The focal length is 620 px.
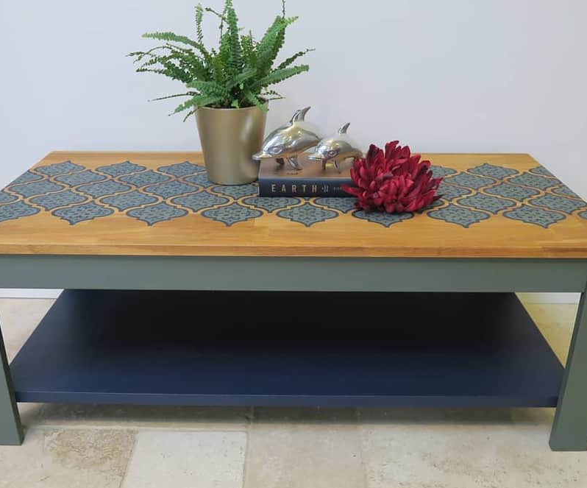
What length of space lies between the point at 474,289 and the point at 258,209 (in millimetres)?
444

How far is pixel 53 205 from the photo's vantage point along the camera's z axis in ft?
4.14

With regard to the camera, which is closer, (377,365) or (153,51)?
(377,365)

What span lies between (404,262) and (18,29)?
3.84 ft

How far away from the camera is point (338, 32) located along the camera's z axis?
1577 millimetres

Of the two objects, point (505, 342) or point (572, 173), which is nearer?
point (505, 342)

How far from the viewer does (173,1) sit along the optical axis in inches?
61.0

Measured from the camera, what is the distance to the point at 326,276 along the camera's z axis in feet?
3.65

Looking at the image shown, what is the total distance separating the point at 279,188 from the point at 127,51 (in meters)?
0.62

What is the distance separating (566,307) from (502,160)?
0.56 metres

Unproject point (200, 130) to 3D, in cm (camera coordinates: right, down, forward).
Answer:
(-20, -24, 134)

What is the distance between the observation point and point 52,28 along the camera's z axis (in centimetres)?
158

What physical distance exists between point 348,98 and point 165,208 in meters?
0.65

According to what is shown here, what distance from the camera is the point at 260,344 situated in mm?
1382

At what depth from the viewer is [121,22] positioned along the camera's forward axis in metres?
1.57

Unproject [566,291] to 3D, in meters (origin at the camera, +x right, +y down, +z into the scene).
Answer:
(0.50, 0.09, 1.13)

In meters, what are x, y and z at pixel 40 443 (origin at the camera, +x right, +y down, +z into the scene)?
(-0.53, 0.41, 1.27)

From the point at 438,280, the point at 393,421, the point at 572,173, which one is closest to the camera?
the point at 438,280

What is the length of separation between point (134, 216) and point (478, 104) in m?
0.97

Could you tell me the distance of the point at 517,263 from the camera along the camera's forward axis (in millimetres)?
1106

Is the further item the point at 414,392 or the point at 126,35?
the point at 126,35

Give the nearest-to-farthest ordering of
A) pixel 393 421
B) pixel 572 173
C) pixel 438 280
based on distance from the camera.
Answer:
1. pixel 438 280
2. pixel 393 421
3. pixel 572 173

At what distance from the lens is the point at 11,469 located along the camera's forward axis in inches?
47.3
